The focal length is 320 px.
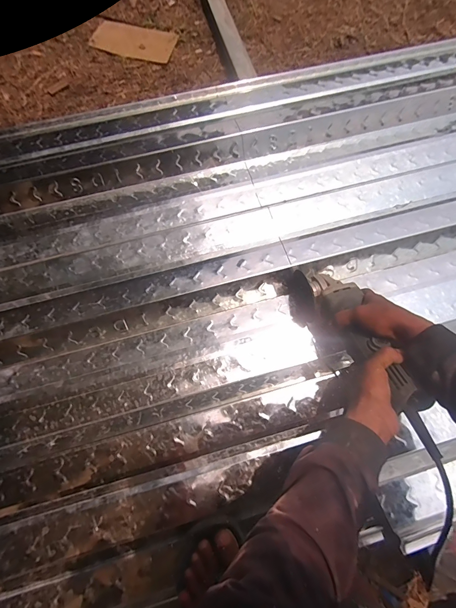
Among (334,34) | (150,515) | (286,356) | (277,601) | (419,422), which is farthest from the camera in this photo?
(334,34)

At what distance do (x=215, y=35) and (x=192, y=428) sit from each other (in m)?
1.097

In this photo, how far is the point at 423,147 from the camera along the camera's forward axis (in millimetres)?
727

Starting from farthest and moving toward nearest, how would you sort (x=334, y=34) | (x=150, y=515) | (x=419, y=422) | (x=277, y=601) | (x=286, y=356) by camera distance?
(x=334, y=34), (x=286, y=356), (x=150, y=515), (x=419, y=422), (x=277, y=601)

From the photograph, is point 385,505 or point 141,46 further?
point 141,46

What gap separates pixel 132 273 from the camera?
0.590m

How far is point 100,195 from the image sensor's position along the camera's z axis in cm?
69.2

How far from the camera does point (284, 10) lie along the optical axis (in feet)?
3.274

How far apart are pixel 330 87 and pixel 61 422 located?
91.5cm

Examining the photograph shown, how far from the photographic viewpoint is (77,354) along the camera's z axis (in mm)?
570

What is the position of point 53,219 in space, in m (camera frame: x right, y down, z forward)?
(-0.369, -0.178, 0.672)

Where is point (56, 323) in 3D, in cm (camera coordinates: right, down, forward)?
(-30.1, 3.4, 55.7)

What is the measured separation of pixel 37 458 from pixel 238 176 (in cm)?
64.9

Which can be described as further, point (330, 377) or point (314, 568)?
point (330, 377)

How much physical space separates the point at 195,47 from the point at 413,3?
0.684 meters

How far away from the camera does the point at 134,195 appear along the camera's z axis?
27.18 inches

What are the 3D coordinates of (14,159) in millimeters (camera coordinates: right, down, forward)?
(-465, -315, 693)

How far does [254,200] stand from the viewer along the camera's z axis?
68.4 cm

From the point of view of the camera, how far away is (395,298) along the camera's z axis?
1.951 ft

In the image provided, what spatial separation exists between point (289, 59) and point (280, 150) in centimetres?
42.6

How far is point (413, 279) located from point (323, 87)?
50.9 cm

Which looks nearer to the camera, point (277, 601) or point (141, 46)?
point (277, 601)

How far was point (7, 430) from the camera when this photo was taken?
1.763 feet
